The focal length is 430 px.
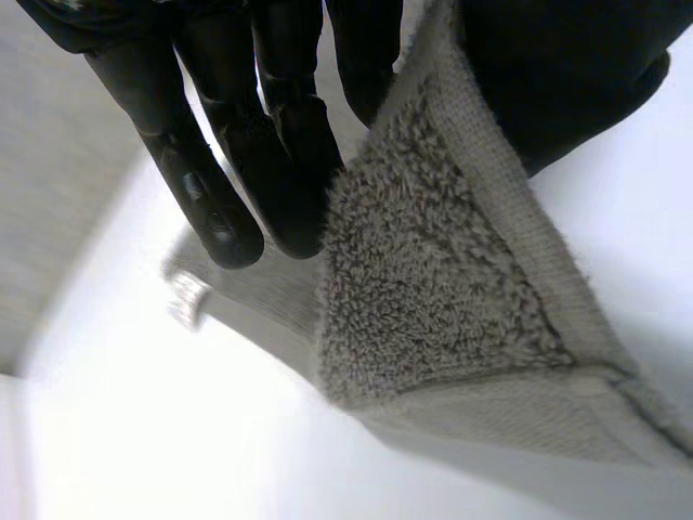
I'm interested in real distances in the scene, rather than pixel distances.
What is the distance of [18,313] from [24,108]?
0.932 ft

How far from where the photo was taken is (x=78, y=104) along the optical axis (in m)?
0.59

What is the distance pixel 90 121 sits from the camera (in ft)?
1.97

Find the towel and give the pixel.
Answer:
[433,272]

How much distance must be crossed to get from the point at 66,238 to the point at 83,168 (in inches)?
4.19

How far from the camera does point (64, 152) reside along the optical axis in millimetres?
591

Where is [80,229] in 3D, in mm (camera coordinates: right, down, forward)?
(-396, -51, 626)

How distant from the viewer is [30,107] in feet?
1.82

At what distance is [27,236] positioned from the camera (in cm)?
58.9

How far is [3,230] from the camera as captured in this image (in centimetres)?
57.1

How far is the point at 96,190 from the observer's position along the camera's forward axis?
0.63 m

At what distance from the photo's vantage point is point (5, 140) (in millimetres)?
549

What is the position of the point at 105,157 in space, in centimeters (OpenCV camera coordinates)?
(-35.8, -15.7, 62.5)
